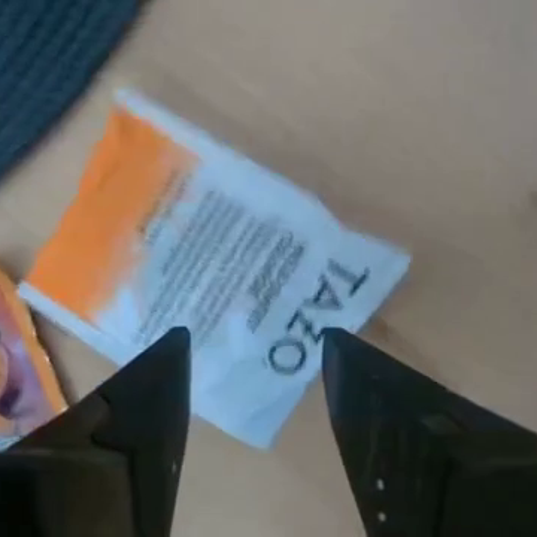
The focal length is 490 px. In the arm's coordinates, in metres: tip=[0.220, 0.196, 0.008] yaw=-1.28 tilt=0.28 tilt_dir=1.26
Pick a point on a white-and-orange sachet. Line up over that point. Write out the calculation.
White-and-orange sachet: pixel (211, 284)
Where the gripper would land: (277, 325)
Offset right in the picture ≈ -0.018 m
Offset up in the picture ≈ 0.011 m
Picture right, in the arm's axes = (cos(yaw), sin(yaw)) = (cos(-1.28), sin(-1.28)) = (0.287, -0.958)
Picture up, in the arm's axes = (-sin(yaw), cos(yaw)) = (0.958, 0.287)
Move = offset right × picture right + offset up × picture up = -0.018 × (0.287, -0.958) + 0.011 × (0.958, 0.287) = (0.005, 0.020) m
New position = tip + move = (0.220, 0.196) + (0.005, 0.020) = (0.225, 0.216) m
Length of the move = √(0.005² + 0.020²) = 0.021 m
Already lined up (within 0.02 m)? 0.021 ≥ 0.02, so no
